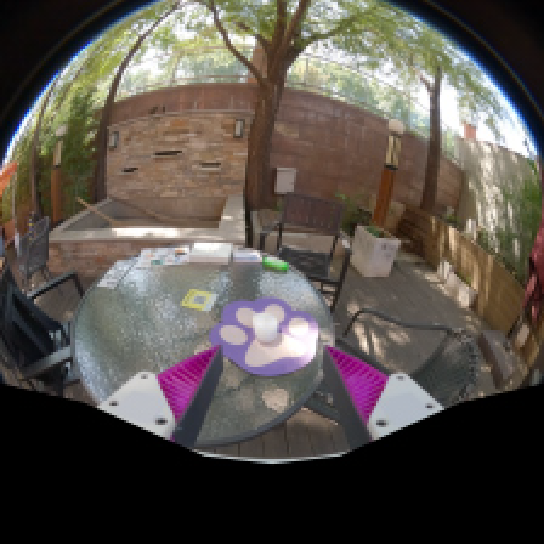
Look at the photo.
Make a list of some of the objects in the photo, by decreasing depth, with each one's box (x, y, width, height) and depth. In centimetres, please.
- white box: [274, 168, 22, 26]; 325.3 cm
- white planter box: [437, 260, 17, 22]; 262.7 cm
- white planter box: [350, 226, 51, 51]; 224.1 cm
- wooden lamp post: [372, 119, 34, 109]; 194.8 cm
- black metal chair: [260, 194, 92, 119]; 164.0 cm
- green bottle: [262, 257, 27, 15]; 78.3 cm
- white box: [189, 243, 44, 22]; 76.9 cm
- yellow card: [180, 289, 36, 22]; 57.4 cm
- purple paw-shaped mat: [209, 299, 109, 77]; 47.6 cm
- white cup: [253, 313, 26, 29]; 47.2 cm

